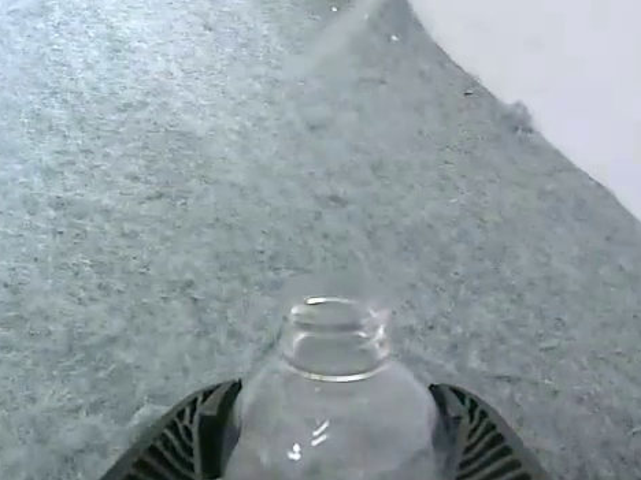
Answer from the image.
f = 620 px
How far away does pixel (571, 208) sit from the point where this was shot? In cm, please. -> 40.4 cm.
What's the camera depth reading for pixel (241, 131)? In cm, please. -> 37.6 cm.
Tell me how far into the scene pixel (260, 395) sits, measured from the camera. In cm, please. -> 12.2 cm.
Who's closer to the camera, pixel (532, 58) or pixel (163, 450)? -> Pixel (163, 450).
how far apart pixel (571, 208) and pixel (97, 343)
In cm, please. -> 30.4 cm.
